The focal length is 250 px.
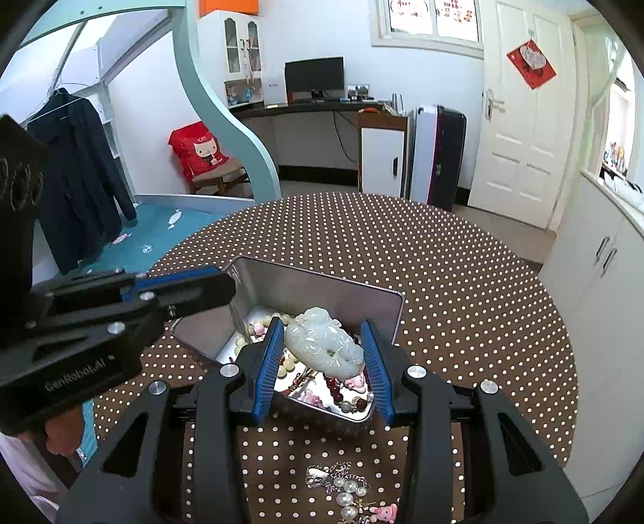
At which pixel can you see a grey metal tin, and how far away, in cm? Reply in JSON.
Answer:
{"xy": [322, 294], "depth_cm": 19.9}

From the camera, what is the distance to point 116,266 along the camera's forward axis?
0.800 meters

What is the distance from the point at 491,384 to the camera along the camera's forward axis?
0.206 feet

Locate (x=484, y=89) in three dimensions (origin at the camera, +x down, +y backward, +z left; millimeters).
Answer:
(-1257, -1174, -1184)

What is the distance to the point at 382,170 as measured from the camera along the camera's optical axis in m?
1.467

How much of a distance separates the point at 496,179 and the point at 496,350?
200.0 centimetres

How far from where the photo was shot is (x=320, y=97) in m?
1.763

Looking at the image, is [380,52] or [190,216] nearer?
[190,216]

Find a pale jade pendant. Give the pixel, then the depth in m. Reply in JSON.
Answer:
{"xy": [322, 343], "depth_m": 0.116}

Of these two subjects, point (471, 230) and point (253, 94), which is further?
point (253, 94)

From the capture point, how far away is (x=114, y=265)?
31.60 inches

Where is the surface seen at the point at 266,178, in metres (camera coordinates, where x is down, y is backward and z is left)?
(-0.277, -0.774, 0.181)

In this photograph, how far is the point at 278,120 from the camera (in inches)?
82.85

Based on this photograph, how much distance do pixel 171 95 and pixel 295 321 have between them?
6.460 ft

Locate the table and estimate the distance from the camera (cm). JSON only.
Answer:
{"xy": [463, 282], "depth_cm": 25.7}

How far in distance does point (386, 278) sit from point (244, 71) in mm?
2229

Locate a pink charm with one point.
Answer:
(384, 513)

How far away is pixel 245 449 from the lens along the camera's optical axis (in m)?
0.142

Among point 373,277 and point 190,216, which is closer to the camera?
point 373,277

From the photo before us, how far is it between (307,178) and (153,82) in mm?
1724

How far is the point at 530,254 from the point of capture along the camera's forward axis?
134.3 centimetres
